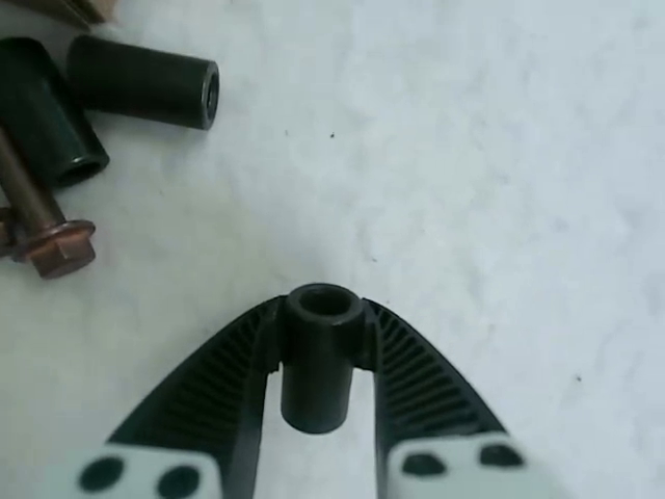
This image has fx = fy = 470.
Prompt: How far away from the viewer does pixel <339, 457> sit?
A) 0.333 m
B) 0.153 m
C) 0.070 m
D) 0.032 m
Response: B) 0.153 m

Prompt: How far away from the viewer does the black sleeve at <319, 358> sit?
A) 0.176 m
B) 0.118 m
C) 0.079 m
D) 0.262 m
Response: B) 0.118 m

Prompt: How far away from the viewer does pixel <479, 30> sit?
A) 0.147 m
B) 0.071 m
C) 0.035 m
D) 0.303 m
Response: A) 0.147 m

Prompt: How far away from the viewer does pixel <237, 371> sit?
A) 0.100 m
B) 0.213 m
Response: A) 0.100 m

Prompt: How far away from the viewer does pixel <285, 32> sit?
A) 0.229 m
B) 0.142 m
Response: B) 0.142 m

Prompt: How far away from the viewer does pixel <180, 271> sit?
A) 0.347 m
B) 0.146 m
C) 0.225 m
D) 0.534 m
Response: B) 0.146 m

